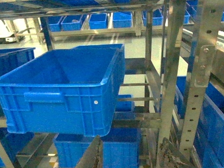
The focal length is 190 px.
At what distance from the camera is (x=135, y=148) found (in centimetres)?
89.8

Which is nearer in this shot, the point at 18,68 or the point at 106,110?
the point at 106,110

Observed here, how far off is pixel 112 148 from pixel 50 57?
510 millimetres

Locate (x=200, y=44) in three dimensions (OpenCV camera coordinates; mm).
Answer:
(239, -106, 528)

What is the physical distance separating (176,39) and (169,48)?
0.094 ft

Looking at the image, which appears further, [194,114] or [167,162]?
[194,114]

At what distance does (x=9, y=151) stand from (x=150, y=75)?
79.5 cm

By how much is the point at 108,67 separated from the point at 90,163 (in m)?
0.52

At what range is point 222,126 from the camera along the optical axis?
2.036ft

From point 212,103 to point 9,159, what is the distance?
86.4 centimetres

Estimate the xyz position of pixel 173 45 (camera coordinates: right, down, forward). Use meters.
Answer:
(0.161, -0.100, 0.512)

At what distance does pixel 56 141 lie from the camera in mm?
933

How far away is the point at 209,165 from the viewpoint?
730 mm

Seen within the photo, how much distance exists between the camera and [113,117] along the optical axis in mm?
593

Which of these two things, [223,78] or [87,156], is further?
[223,78]

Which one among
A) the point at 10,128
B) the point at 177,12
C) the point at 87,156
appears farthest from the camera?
the point at 10,128

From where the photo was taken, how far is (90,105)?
1.636 ft

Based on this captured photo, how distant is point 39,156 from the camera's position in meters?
1.09

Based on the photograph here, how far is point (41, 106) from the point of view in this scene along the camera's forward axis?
20.57 inches

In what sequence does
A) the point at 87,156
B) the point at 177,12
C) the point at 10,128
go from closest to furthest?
the point at 87,156
the point at 177,12
the point at 10,128

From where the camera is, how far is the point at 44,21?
47.92 inches

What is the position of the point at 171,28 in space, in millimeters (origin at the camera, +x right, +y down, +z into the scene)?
(148, -138, 492)

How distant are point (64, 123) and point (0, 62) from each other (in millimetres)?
652
